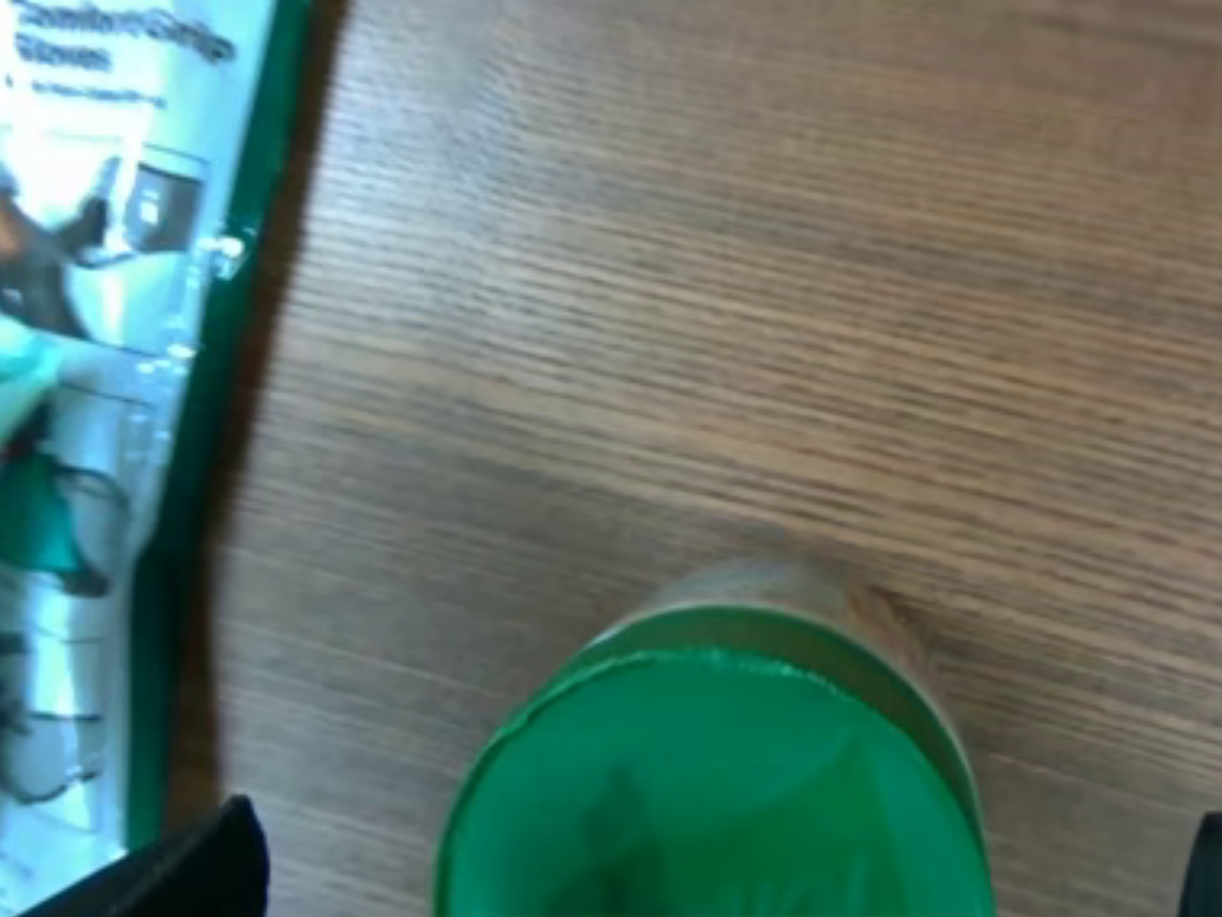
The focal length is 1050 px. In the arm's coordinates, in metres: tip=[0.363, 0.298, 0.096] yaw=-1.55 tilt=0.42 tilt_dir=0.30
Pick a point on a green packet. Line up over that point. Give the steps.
Green packet: pixel (1, 127)
Spot straight below the gripper: (744, 790)
Error right in the picture ≈ -0.155 m
Error up in the picture ≈ 0.099 m
Picture right, in the arm's axes = (cos(yaw), sin(yaw)) = (cos(-1.55), sin(-1.55)) = (0.021, -1.000)
Picture up, in the arm's axes = (-sin(yaw), cos(yaw)) = (1.000, 0.021)
Move = error right · picture right + error up · picture up = -0.155 · (0.021, -1.000) + 0.099 · (1.000, 0.021) = (0.096, 0.157) m
Goal = tip + move = (0.363, 0.298) + (0.096, 0.157) = (0.459, 0.455) m
Distance to move = √(0.096² + 0.157²) = 0.184 m
Lined up already (within 0.02 m)? 0.184 ≥ 0.02, so no
